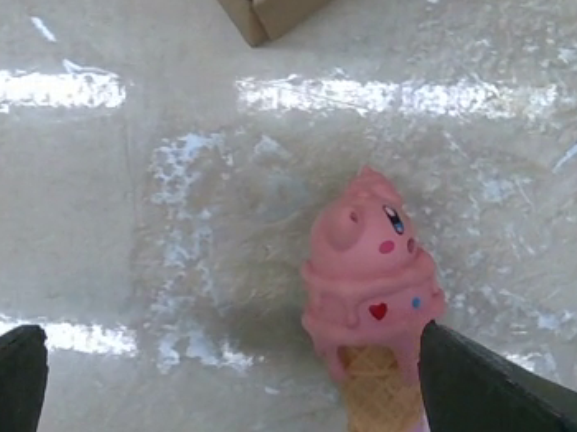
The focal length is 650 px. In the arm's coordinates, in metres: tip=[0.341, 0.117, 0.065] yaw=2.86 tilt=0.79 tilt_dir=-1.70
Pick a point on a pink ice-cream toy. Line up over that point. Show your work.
Pink ice-cream toy: at (371, 299)
Going straight down, the gripper lands at: (257, 301)
Offset right in the picture: about 0.033 m
Offset up in the picture: about 0.008 m
Picture right, in the arm's axes = (cos(yaw), sin(yaw)) = (cos(2.86), sin(2.86)) = (-0.961, 0.278)
Picture up, in the arm's axes = (-sin(yaw), cos(yaw)) = (-0.278, -0.961)
Move = offset right * picture right + offset up * picture up = 0.033 * (-0.961, 0.278) + 0.008 * (-0.278, -0.961) = (-0.034, 0.001) m
Target = tip + move = (0.341, 0.117) + (-0.034, 0.001) = (0.307, 0.118) m
Distance to move = sqrt((-0.034)^2 + 0.001^2) = 0.034 m
Already lined up (within 0.02 m)? 0.034 >= 0.02, so no
